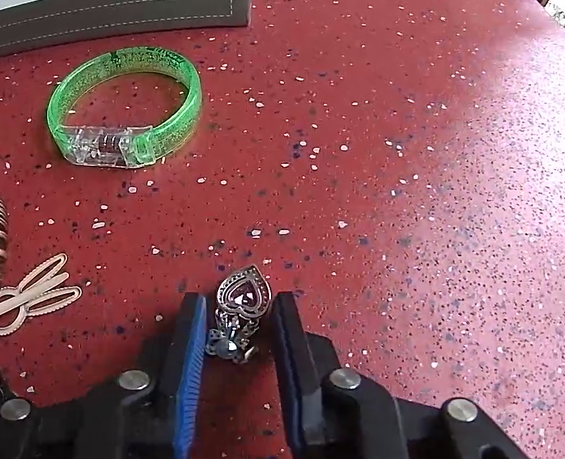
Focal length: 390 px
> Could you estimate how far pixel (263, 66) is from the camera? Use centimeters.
19.7 centimeters
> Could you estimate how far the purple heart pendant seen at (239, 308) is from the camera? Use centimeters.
12.8 centimeters
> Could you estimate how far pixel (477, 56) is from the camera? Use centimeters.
22.7 centimeters
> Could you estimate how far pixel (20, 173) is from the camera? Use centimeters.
15.1 centimeters
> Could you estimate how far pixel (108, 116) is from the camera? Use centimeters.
17.1 centimeters
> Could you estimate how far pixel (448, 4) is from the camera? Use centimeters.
26.4 centimeters
